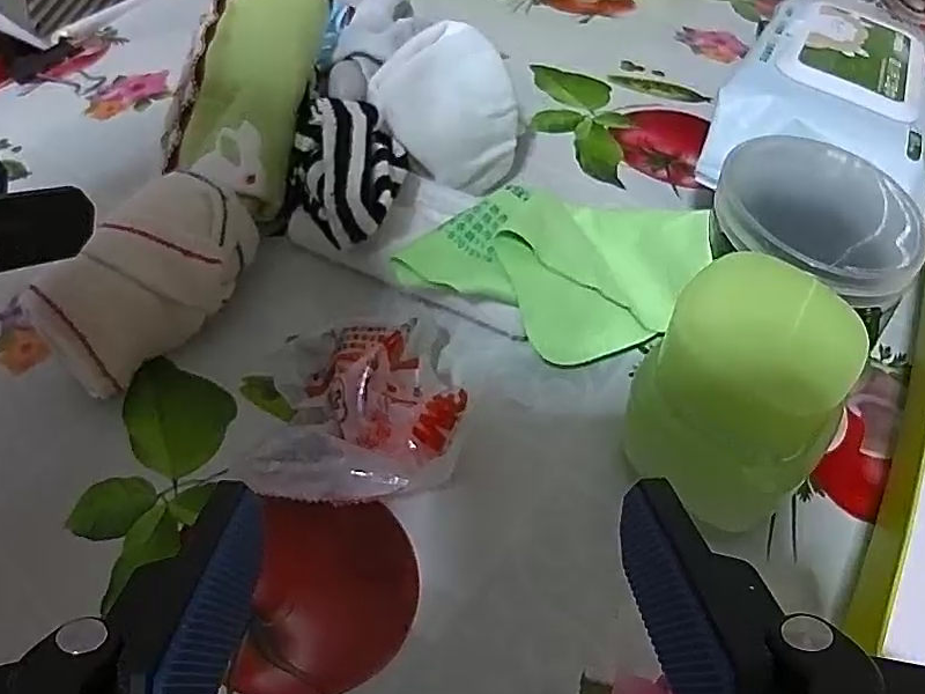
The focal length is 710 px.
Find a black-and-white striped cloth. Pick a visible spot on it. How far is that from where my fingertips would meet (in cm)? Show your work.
Where the fingertips would meet: pixel (443, 505), depth ~ 12.9 cm
Black-and-white striped cloth: pixel (346, 177), depth ~ 22.1 cm
Ahead = object depth - fingertip depth = 22.1 - 12.9 = 9.2 cm
Right of the fingertips ~ -3.0 cm
Down from the fingertips ~ -7.8 cm
Distance = sqrt(ahead**2 + right**2 + down**2) = sqrt(9.2**2 + (-3.0)**2 + (-7.8)**2) = 12.4 cm
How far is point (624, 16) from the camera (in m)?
0.421
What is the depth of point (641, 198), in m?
0.284
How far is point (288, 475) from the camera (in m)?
0.174
